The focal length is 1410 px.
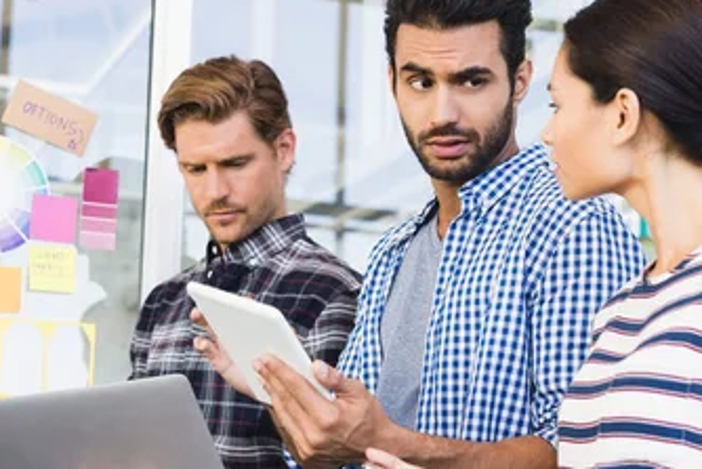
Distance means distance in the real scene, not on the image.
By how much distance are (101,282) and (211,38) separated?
1.82 ft

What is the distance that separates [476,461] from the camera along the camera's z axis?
1.52 meters

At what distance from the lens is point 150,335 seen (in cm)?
226

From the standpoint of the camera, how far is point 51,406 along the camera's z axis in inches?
68.8

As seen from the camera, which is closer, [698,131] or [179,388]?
[698,131]

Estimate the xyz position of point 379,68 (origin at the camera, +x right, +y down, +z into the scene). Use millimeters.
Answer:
(59, -350, 2989)

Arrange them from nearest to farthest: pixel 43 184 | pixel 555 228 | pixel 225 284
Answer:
pixel 555 228 → pixel 225 284 → pixel 43 184

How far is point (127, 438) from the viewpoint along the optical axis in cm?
176

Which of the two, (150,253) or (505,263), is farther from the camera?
(150,253)

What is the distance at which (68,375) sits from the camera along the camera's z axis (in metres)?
2.62

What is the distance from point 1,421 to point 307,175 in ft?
4.03

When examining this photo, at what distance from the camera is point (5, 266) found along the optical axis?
2615mm

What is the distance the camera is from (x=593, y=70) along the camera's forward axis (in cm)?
144

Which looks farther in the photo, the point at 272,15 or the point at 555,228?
the point at 272,15

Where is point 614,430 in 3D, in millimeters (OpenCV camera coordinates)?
(247, 183, 1322)

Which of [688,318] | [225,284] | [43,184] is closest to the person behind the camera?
[688,318]

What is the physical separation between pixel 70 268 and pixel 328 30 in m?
0.76

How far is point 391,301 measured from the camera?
6.21ft

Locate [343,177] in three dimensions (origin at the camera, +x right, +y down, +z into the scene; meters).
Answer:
(-0.02, -0.12, 2.93)

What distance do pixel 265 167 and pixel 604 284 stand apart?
766 mm

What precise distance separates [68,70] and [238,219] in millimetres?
718

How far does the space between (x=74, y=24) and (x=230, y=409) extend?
41.3 inches

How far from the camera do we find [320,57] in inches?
117
